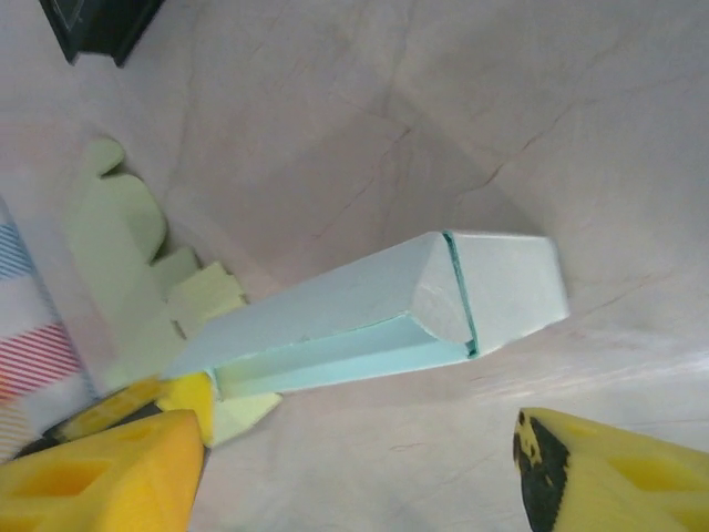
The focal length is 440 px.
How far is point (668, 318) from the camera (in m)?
0.194
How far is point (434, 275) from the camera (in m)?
0.130
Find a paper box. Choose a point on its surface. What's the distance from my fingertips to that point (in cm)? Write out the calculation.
Where the fingertips would meet: at (356, 431), depth ~ 9.3 cm
Paper box: at (367, 309), depth ~ 13.1 cm
Forward = object depth - fingertip depth = 13.1 - 9.3 = 3.8 cm
Right of the fingertips ~ 0.4 cm
Down from the fingertips ~ -2.2 cm
Straight-line distance = sqrt(forward**2 + right**2 + down**2) = sqrt(3.8**2 + 0.4**2 + (-2.2)**2) = 4.4 cm
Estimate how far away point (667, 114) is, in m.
0.174
